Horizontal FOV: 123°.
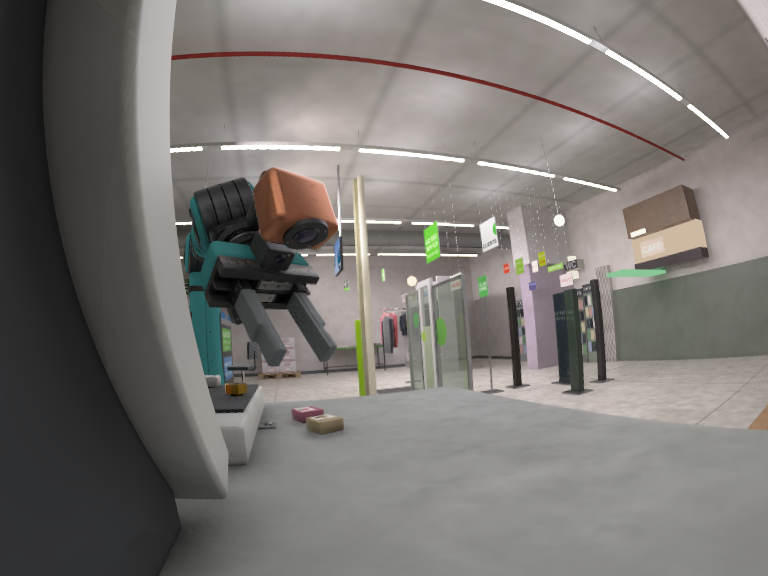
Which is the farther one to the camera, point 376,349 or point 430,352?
point 376,349

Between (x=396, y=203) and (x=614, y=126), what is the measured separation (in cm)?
448.1

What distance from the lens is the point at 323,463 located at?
26.6 centimetres

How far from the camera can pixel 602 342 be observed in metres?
4.672

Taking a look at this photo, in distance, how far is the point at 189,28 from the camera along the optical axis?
2.266 m

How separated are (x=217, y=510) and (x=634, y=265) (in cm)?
745.6

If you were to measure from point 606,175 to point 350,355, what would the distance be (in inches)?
342.29

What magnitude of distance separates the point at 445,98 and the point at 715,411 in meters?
4.373

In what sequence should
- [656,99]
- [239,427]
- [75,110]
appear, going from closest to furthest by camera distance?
[75,110]
[239,427]
[656,99]

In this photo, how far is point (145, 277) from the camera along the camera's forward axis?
0.088 m

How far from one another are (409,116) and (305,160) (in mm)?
1810

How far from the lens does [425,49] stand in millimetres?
2980

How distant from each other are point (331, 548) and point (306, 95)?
167.11 inches

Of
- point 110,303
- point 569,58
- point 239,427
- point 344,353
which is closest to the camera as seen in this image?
point 110,303

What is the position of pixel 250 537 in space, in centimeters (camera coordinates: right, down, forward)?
(-6.8, 12.8, 14.3)

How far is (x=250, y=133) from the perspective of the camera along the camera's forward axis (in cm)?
420.1

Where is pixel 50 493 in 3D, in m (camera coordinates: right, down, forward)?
(-0.085, 0.052, 0.051)

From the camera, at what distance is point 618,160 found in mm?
5207

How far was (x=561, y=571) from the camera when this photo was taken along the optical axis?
0.097m

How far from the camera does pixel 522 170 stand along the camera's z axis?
5039mm

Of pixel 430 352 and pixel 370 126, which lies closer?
pixel 430 352

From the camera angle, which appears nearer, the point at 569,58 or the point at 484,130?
the point at 569,58

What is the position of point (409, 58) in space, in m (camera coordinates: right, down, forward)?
(0.259, -2.330, 3.112)
